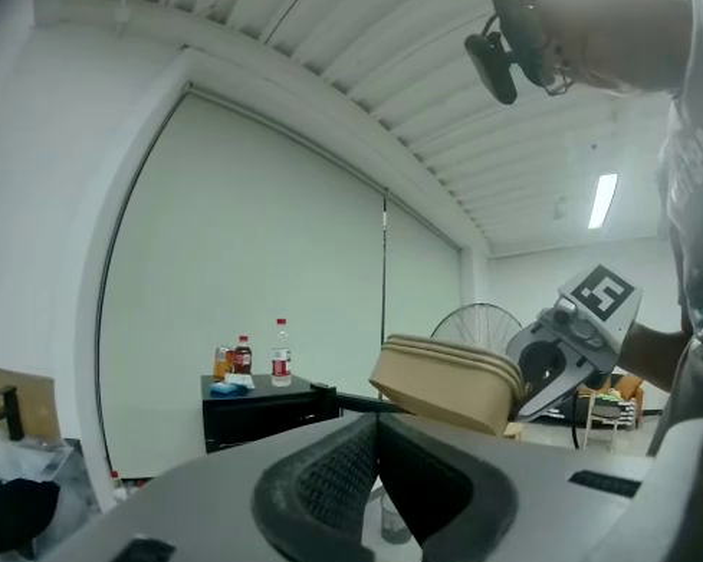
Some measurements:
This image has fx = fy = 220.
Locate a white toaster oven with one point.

Can't see any white toaster oven.

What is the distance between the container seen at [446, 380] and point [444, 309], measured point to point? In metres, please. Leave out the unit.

2.5

